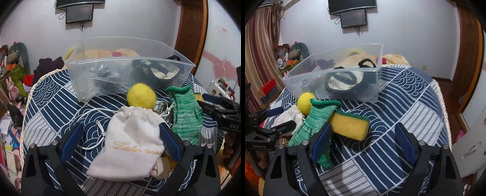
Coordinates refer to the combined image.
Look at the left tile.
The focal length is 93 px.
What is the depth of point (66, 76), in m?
0.200
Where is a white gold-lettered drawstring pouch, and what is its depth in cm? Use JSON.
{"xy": [129, 144], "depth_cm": 8.5}
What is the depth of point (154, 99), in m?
0.127
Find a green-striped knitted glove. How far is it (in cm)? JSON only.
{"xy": [186, 114], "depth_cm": 10.7}
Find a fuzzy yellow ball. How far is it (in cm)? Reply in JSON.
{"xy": [141, 96], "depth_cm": 12.5}
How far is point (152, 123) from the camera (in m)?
0.098
